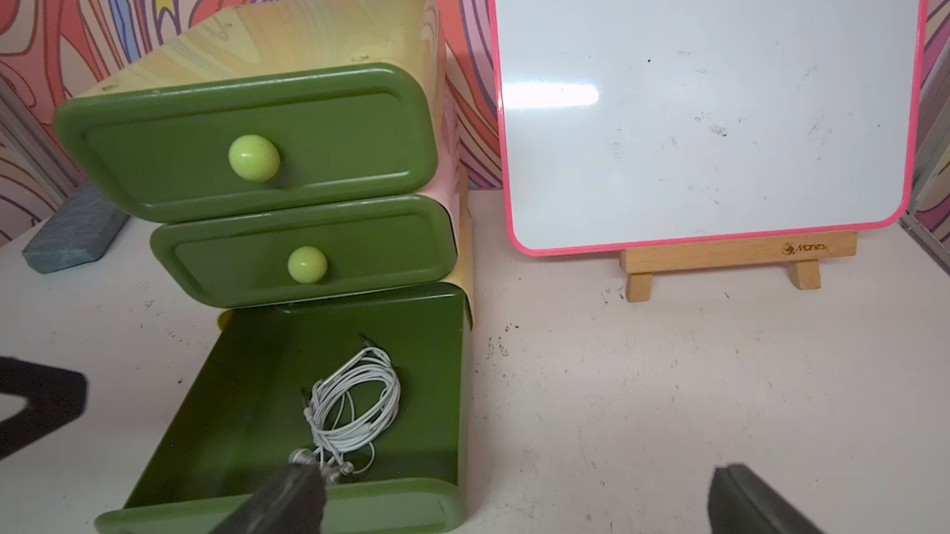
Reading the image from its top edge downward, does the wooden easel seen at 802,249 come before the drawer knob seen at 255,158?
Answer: no
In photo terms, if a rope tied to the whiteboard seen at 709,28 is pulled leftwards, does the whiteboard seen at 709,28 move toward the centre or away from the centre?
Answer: toward the centre
